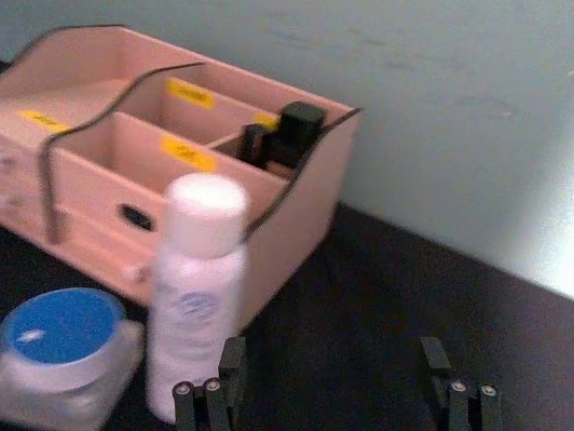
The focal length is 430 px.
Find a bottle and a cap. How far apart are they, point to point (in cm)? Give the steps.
Bottle: at (199, 272), depth ~ 19.0 cm
Cap: at (208, 204), depth ~ 18.1 cm
Offset across the image ~ 3.1 cm
Depth offset = 19.0 - 18.1 = 0.9 cm
Total distance = sqrt(offset across the image**2 + depth offset**2) = sqrt(3.1**2 + 0.9**2) = 3.2 cm
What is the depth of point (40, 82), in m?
0.38
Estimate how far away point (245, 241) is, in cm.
24.7
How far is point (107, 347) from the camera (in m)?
0.21
